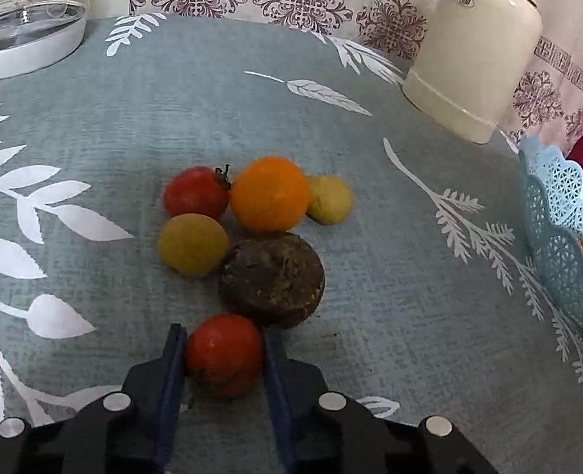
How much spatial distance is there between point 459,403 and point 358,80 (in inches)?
12.77

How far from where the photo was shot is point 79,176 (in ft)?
0.52

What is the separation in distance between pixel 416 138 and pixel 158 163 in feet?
0.71

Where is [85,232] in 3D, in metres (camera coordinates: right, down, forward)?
(-0.091, -0.002, 0.138)

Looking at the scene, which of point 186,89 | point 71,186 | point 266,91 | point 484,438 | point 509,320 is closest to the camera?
point 484,438

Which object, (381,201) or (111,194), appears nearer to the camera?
(111,194)

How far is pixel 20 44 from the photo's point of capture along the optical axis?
20.7 cm

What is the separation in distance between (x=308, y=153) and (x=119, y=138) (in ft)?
0.38

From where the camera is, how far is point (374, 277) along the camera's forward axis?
17.0 centimetres

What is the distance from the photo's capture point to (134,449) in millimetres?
59

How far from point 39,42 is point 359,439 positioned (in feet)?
1.16

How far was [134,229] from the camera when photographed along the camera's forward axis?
0.15 metres

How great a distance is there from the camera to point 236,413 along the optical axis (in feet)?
0.36

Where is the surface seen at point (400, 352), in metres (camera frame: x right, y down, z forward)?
(0.049, 0.049, 0.145)

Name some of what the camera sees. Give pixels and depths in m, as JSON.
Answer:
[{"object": "small red tomato", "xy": [224, 353], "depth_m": 0.102}, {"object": "grey-green leaf-print tablecloth", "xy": [54, 320], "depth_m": 0.108}, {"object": "small yellow fruit", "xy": [330, 200], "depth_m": 0.174}, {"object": "yellow-green round fruit", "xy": [192, 244], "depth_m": 0.131}, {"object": "dark brown wrinkled round fruit", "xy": [272, 278], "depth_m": 0.126}]

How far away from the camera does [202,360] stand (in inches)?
4.01

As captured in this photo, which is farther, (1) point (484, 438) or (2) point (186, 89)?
(2) point (186, 89)

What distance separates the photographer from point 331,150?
0.756 ft
